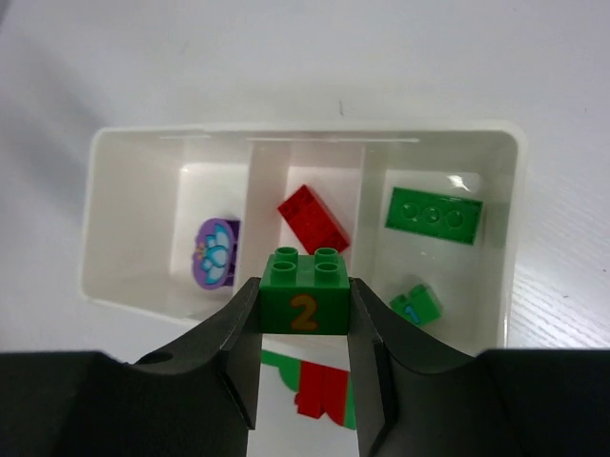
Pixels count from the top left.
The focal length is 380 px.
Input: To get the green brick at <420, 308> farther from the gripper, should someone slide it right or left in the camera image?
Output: right
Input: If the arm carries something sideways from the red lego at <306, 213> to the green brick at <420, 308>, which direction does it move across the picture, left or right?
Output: right
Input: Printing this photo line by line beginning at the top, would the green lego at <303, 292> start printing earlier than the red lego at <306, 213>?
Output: no
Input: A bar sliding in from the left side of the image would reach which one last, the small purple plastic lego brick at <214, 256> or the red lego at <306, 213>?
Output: the red lego
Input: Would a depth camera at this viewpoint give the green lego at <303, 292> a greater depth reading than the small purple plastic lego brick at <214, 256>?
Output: no
